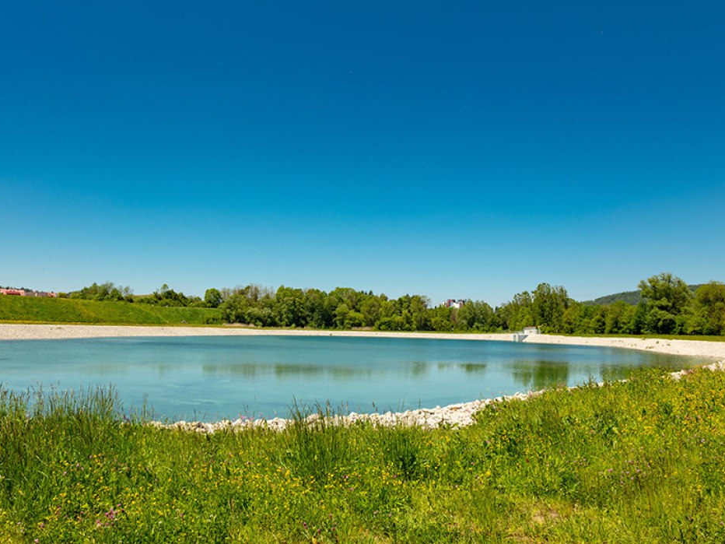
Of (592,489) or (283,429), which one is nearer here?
(592,489)

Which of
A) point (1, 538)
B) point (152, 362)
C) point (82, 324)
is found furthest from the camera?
point (82, 324)

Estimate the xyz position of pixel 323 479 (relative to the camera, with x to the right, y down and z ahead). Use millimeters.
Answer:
(-462, 2418, 5715)

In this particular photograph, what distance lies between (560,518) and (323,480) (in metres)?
2.47

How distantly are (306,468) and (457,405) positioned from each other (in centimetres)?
1017

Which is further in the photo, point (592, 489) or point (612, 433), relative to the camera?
point (612, 433)

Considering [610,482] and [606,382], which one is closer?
[610,482]

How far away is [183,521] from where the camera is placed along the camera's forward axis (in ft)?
14.0

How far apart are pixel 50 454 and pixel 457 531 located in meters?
4.95

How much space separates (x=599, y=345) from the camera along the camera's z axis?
224ft

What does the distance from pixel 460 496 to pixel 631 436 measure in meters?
3.42

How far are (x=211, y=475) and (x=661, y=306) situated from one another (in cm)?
8753

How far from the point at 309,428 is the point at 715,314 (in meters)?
79.2

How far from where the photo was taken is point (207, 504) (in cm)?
464

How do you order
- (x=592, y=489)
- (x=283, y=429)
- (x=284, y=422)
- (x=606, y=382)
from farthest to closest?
1. (x=606, y=382)
2. (x=284, y=422)
3. (x=283, y=429)
4. (x=592, y=489)

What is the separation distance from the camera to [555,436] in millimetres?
7446

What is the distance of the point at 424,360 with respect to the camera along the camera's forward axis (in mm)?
38800

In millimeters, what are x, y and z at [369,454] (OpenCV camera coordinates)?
(78, 2363, 6395)

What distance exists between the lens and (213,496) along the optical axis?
15.9 ft

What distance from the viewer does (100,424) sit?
734 centimetres

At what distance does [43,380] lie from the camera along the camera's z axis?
19.3m

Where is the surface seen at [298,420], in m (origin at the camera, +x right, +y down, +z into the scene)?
(-1.14, 2.61, 8.58)

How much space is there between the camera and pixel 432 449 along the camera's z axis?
677 cm
